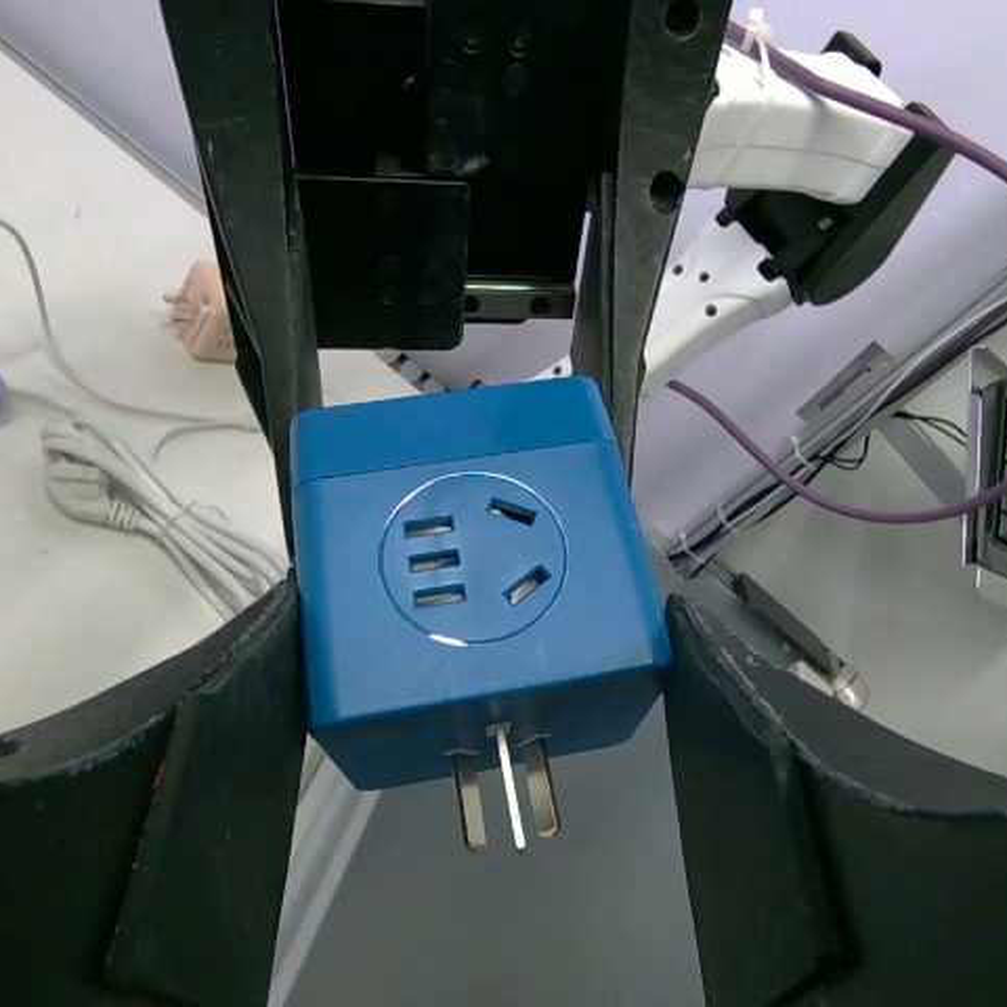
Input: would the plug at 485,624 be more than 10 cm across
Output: no
